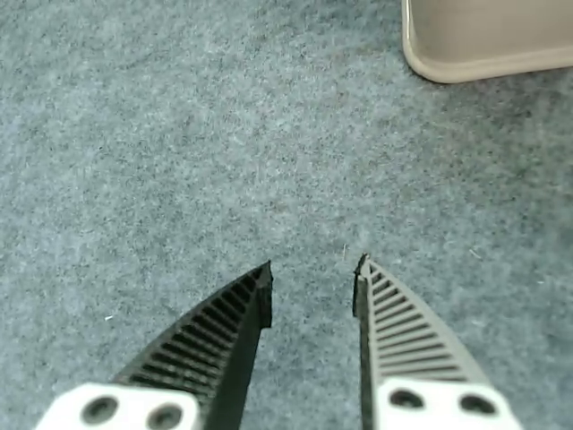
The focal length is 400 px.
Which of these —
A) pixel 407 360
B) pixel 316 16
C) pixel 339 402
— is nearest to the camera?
pixel 407 360

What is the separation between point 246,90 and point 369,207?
0.241ft

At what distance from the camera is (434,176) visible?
0.140 meters

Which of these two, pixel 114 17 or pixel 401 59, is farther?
pixel 114 17

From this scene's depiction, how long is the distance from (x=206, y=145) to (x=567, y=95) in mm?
132

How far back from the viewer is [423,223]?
13.8 cm

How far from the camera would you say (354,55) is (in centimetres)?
15.9

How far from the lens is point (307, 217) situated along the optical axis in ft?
0.497

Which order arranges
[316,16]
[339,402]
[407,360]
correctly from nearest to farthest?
1. [407,360]
2. [339,402]
3. [316,16]

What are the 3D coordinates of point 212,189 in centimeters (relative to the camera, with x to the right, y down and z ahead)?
(-3.0, -1.1, 16.7)

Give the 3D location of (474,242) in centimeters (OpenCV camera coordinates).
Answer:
(6.1, 0.9, 13.1)

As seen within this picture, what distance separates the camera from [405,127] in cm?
14.7

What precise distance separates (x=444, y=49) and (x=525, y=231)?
0.064 m

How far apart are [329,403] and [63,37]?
22.2 cm

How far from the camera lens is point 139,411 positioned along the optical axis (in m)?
0.073

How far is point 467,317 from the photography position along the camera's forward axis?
0.127m

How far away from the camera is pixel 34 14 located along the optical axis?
0.228m

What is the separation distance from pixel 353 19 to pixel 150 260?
5.06 inches

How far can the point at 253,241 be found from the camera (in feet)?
0.513

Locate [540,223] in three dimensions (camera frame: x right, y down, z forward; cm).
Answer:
(7.9, 0.3, 12.6)

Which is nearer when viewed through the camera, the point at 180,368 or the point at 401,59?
the point at 180,368

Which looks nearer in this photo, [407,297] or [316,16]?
[407,297]

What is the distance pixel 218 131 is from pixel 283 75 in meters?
0.036
